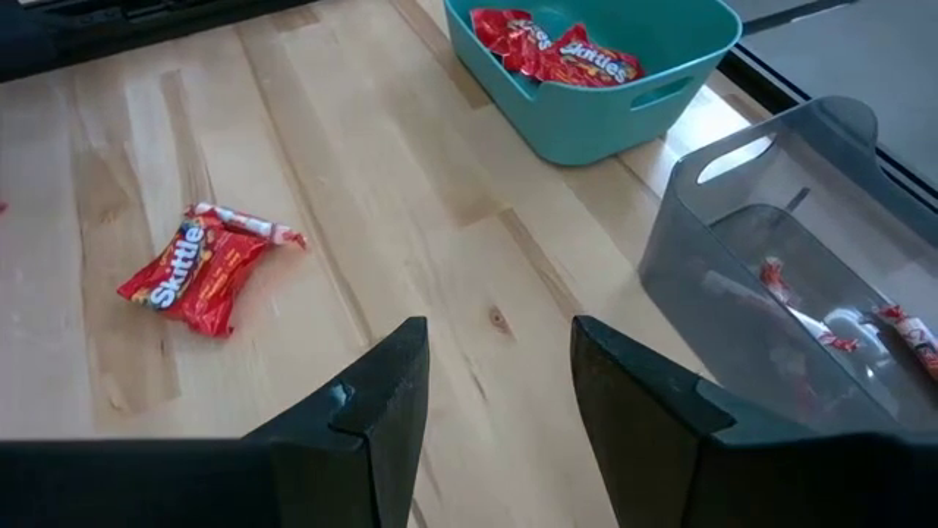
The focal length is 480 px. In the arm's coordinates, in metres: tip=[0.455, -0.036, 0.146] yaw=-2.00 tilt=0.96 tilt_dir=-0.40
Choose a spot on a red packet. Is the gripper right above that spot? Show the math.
Red packet: pixel (581, 63)
Spot straight below the gripper: (499, 474)
Offset right in the picture ≈ 0.072 m
Offset up in the picture ≈ 0.285 m
Picture right, in the arm's axes = (cos(yaw), sin(yaw)) = (cos(-2.00), sin(-2.00)) = (-0.416, -0.909)
Picture up, in the arm's axes = (-sin(yaw), cos(yaw)) = (0.909, -0.416)
Move = offset right × picture right + offset up × picture up = 0.072 × (-0.416, -0.909) + 0.285 × (0.909, -0.416) = (0.229, -0.184) m
Target = tip + move = (0.455, -0.036) + (0.229, -0.184) = (0.684, -0.220) m
Length of the move = √(0.229² + (-0.184)²) = 0.294 m
Lined up (within 0.02 m)? 0.294 ≥ 0.02, so no
